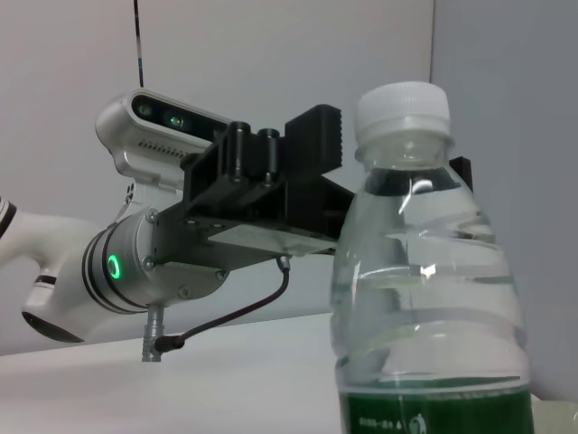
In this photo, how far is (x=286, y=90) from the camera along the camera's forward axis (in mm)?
733

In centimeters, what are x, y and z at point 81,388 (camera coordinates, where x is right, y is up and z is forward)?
(-23.8, -19.0, 61.6)

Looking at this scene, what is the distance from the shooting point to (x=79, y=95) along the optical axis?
66.4cm

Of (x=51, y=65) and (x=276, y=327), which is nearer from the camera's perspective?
(x=51, y=65)

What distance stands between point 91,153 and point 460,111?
47.4 centimetres

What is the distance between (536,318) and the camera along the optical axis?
60.7cm

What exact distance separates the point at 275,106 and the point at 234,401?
37.8 cm

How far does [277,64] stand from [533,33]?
0.308m

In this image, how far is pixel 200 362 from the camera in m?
0.675

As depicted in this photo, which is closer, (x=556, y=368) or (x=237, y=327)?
(x=556, y=368)

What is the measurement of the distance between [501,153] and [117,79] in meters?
0.468

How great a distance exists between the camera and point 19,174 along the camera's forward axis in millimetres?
663

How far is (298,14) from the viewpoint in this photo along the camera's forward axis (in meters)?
0.715

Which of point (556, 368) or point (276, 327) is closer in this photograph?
point (556, 368)

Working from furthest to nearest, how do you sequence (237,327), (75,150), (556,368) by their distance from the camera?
(237,327), (75,150), (556,368)

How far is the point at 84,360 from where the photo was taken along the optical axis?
2.229 feet

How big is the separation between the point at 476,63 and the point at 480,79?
22mm

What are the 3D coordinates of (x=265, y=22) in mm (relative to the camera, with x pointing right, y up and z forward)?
(-38, 251, 706)

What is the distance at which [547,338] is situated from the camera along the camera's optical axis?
59.1cm

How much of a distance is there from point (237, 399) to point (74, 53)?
1.445 ft

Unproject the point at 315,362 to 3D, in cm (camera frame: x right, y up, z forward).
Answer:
(2.5, -17.7, 67.5)

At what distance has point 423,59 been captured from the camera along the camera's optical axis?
2.556 ft

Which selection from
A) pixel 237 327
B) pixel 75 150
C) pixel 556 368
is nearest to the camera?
pixel 556 368
